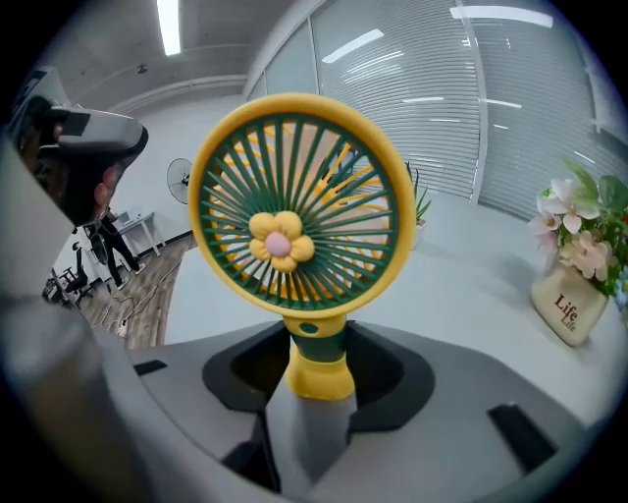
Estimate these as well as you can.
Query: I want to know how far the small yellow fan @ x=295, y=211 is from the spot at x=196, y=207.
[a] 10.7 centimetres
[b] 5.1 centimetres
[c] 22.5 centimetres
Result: b
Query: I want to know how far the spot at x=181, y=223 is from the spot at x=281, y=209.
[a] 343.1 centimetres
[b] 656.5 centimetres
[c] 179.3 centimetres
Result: a
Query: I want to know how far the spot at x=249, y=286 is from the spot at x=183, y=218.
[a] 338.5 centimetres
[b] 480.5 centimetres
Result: a
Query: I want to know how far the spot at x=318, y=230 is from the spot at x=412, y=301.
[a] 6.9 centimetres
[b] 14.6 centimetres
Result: b
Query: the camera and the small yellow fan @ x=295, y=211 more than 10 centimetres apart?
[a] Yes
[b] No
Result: b
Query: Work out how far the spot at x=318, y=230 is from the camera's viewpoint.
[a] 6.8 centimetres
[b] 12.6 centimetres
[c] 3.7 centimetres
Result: a
